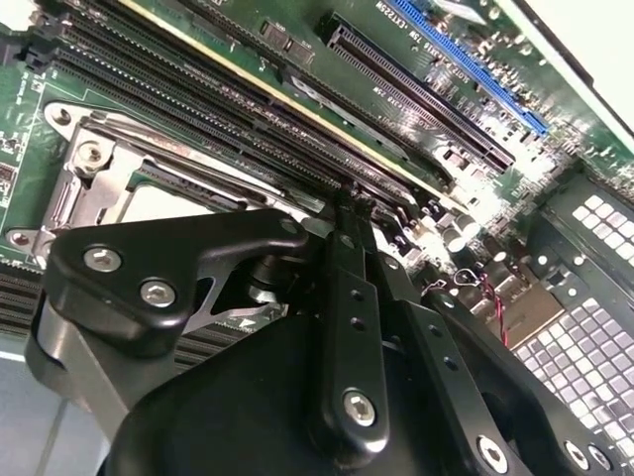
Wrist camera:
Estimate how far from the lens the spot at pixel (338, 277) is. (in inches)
3.8 inches.
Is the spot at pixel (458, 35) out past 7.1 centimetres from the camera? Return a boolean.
True
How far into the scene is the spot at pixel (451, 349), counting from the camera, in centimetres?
8.8 centimetres from the camera.
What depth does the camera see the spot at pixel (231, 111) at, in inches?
It's roughly 5.1 inches from the lens.
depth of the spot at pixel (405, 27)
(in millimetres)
The spot at pixel (405, 27) sits about 126 millimetres away.
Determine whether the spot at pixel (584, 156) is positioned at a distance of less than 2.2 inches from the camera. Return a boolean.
False
